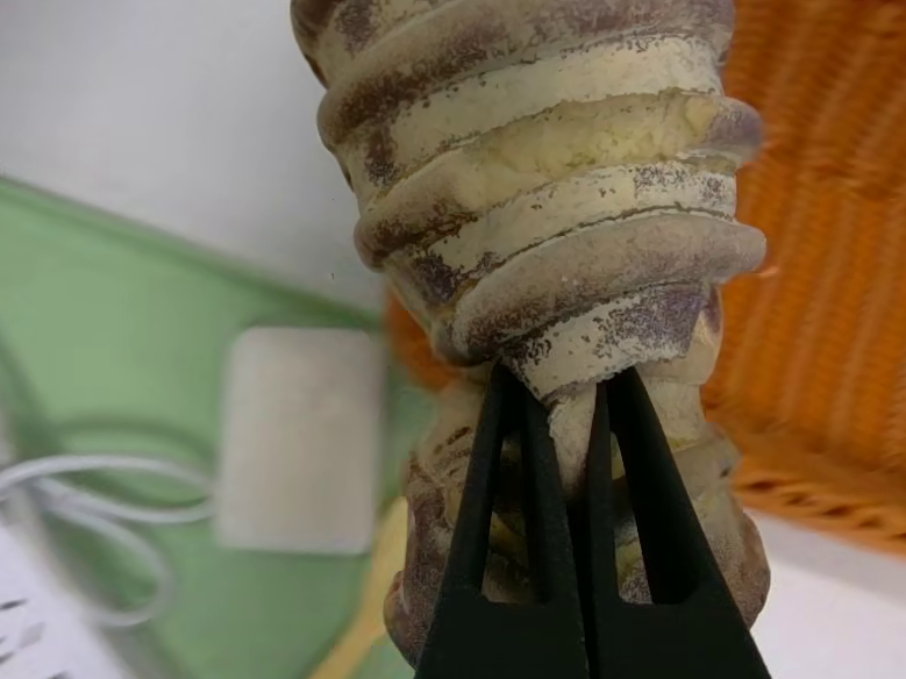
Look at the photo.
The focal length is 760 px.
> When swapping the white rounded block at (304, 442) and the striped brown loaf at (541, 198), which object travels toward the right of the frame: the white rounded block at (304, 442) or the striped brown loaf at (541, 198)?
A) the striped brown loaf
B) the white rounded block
B
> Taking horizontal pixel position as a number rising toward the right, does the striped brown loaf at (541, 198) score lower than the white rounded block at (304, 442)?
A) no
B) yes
A
